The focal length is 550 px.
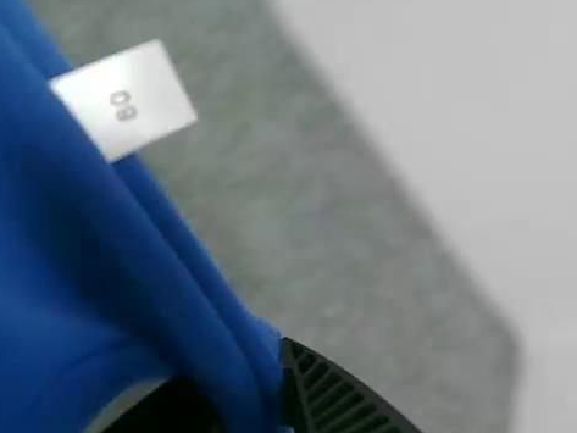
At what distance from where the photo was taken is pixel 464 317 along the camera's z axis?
0.457 meters

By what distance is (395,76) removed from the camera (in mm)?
422

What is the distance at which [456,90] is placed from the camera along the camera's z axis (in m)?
0.413

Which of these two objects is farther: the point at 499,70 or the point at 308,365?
the point at 499,70

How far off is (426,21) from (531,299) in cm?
27.2

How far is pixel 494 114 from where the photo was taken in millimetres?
412

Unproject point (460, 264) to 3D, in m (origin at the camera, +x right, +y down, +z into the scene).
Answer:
(0.147, 0.041, 0.473)

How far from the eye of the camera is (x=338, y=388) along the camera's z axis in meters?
0.105

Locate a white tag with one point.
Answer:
(126, 98)

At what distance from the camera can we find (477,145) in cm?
43.3

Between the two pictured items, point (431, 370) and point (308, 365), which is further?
point (431, 370)

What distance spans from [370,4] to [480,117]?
0.383ft

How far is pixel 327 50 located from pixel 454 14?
0.307 ft

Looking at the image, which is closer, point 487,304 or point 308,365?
point 308,365

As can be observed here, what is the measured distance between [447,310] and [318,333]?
0.545ft

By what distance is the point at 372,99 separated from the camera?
17.20 inches

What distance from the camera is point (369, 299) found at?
0.359 meters

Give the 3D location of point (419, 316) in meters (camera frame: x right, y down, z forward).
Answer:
(0.095, 0.073, 0.403)
